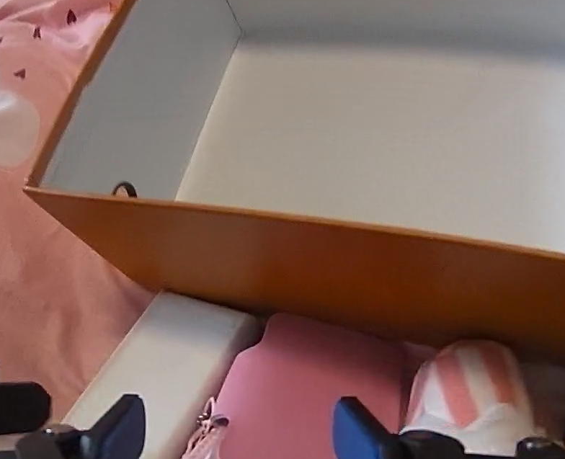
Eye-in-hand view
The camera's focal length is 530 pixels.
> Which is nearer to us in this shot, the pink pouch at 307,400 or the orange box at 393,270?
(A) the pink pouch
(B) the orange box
B
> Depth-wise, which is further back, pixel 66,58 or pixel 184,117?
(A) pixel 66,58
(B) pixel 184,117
A
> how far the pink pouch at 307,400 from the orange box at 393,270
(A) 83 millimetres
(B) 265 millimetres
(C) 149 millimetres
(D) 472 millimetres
A
